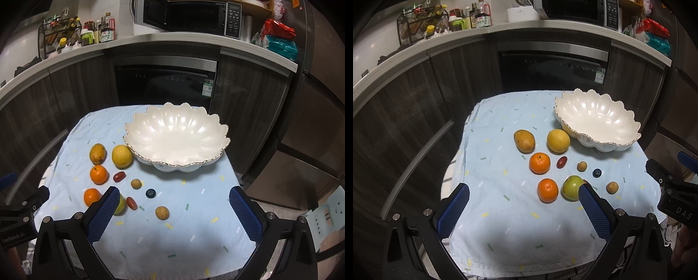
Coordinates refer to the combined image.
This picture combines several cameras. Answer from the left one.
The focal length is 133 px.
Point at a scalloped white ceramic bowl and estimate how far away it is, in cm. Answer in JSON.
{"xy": [176, 140], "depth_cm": 40.0}
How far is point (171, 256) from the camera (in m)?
0.178
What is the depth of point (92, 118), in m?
0.491
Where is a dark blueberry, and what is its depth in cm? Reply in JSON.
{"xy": [150, 193], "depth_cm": 26.6}
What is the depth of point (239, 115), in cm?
56.7
